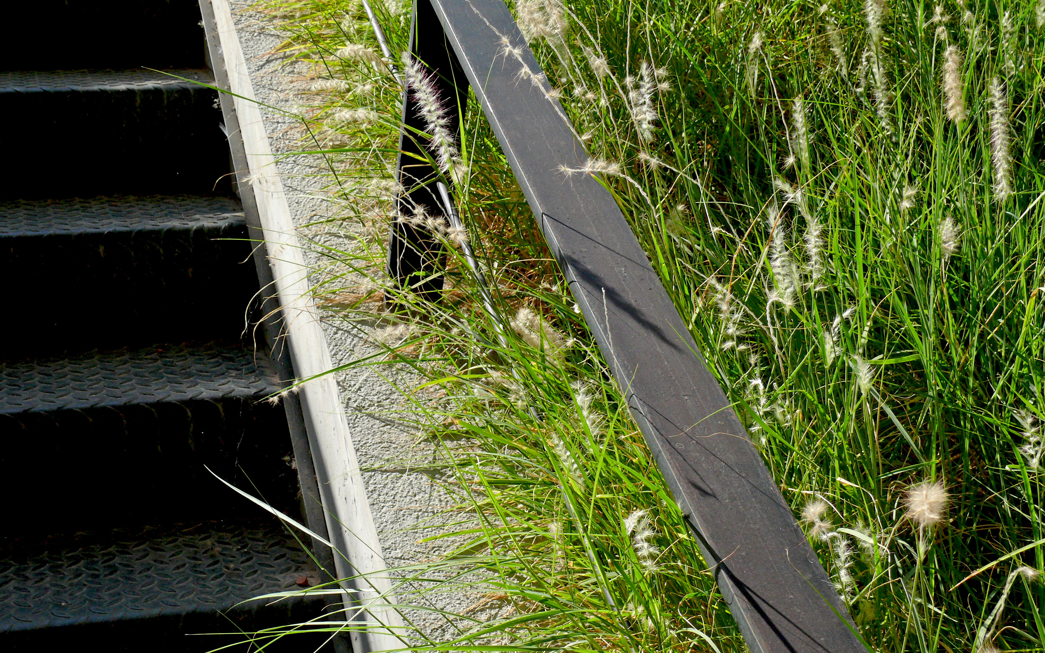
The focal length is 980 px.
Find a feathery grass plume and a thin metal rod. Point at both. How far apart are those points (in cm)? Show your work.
Feathery grass plume: at (434, 117), depth ≈ 103.3 cm
Thin metal rod: at (514, 373), depth ≈ 108.2 cm
Offset across the image ≈ 28.6 cm
Depth offset = 108.2 − 103.3 = 4.9 cm
Straight-line distance = √(offset across the image² + depth offset²) = √(28.6² + 4.9²) = 29.0 cm
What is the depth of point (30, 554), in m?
1.25
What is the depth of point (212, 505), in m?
1.35
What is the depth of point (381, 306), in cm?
126.6
